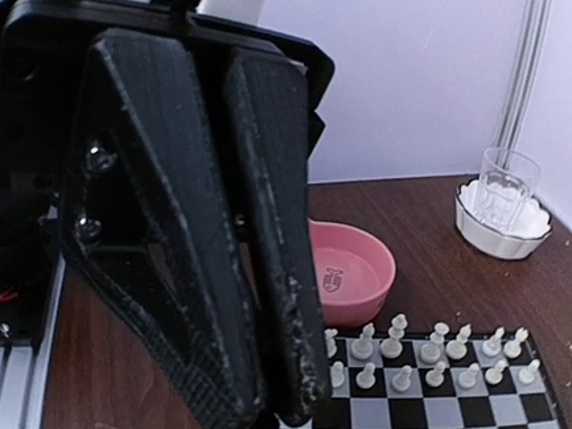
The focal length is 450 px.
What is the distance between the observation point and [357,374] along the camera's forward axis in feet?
1.184

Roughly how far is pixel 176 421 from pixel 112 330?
11.8cm

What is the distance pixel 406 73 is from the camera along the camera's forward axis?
2.141 feet

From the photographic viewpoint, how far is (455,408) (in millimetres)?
333

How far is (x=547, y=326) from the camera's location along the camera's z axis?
17.20 inches

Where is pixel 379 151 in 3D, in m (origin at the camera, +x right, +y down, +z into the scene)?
(0.154, -0.103, 0.720)

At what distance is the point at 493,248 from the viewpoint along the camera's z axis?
525 mm

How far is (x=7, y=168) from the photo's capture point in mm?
103

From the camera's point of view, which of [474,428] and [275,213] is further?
[474,428]

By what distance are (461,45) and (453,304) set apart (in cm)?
42.5

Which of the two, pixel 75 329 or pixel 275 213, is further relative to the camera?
pixel 75 329

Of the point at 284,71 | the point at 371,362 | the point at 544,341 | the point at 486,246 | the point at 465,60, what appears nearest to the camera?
the point at 284,71

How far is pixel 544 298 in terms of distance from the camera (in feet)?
1.553

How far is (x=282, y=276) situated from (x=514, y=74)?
0.793 metres

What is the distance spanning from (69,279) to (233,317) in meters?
0.440

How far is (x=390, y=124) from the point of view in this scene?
0.697 m

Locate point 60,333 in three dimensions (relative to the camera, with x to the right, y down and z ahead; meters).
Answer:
(-0.215, 0.115, 0.381)

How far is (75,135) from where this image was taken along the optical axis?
0.309 feet

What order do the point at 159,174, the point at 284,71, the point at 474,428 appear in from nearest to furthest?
the point at 159,174
the point at 284,71
the point at 474,428

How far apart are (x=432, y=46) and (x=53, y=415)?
2.235ft

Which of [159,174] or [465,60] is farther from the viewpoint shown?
[465,60]

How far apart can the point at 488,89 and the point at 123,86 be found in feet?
2.526

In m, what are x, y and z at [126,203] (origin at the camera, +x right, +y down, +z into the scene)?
(-0.037, -0.002, 0.099)
